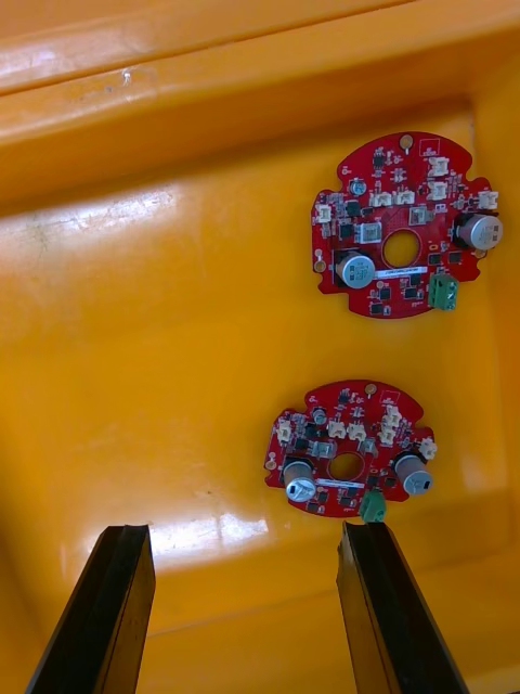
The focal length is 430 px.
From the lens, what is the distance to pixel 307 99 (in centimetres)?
16.3

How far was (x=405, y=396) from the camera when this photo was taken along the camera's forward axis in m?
0.22

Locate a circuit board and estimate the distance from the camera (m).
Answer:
(335, 435), 0.222 m

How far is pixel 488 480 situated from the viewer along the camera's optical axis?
0.840 ft

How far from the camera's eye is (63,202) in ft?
0.67

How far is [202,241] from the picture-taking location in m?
0.21

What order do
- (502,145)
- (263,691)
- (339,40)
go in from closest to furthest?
(339,40), (502,145), (263,691)

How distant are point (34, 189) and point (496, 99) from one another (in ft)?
0.71

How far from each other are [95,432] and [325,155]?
0.613ft

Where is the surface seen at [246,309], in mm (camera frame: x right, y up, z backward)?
(-2, 14, -223)

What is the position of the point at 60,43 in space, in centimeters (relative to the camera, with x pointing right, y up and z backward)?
(-6.2, 9.5, -13.7)

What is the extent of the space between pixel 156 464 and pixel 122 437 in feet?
0.08

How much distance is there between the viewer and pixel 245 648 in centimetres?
24.8

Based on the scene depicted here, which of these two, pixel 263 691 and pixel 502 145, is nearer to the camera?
pixel 502 145

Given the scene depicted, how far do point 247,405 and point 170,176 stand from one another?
0.12 metres

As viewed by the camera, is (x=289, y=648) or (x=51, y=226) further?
(x=289, y=648)

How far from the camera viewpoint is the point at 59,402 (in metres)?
0.23

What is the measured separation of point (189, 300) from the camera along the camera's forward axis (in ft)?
0.72
